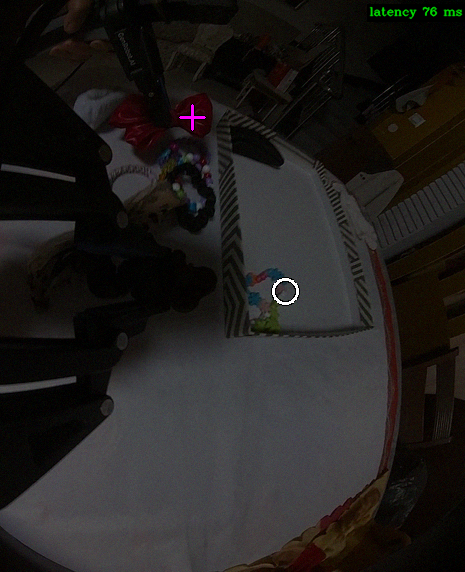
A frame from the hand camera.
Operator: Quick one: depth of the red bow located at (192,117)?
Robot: 18.3 centimeters
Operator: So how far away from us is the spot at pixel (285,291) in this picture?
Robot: 22.2 centimeters
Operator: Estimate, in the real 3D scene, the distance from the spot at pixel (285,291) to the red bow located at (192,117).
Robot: 21.0 centimeters
